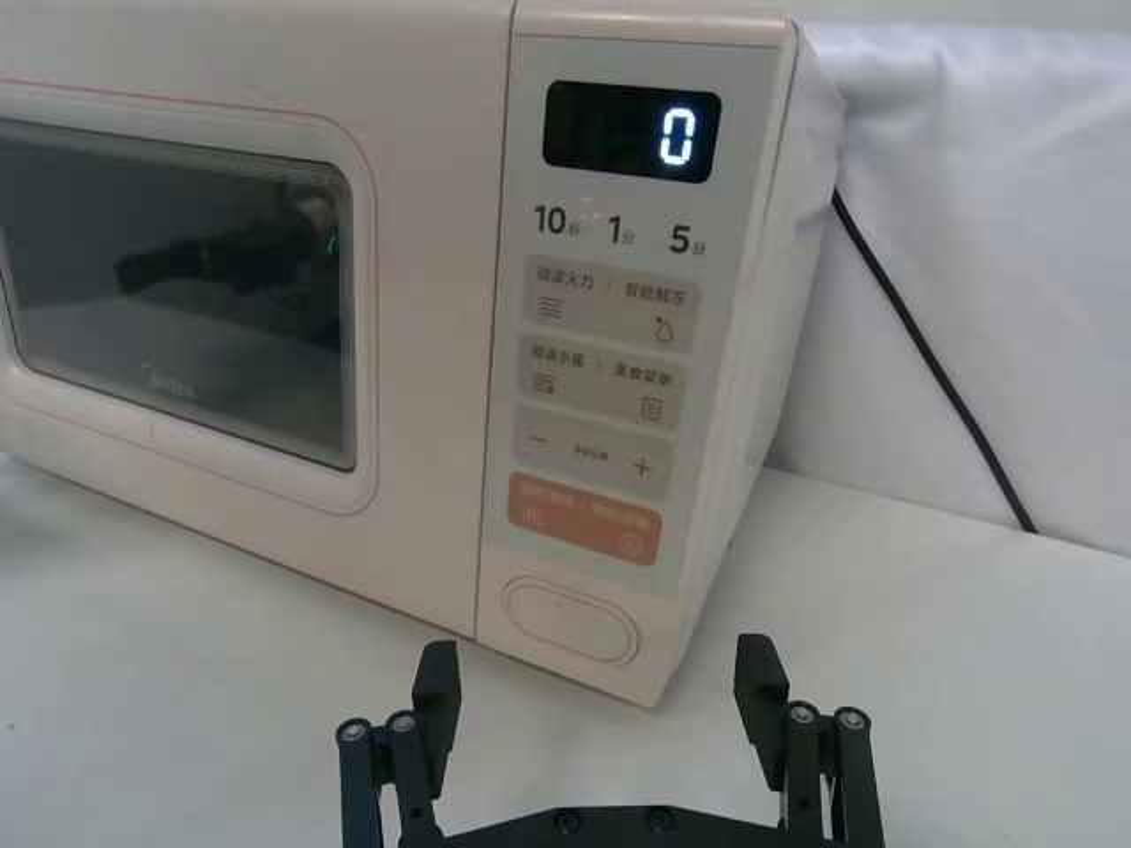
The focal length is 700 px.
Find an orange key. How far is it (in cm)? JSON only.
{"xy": [584, 516], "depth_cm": 25.0}
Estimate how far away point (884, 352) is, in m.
0.472
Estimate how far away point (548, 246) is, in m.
0.221
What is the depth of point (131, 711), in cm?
26.2
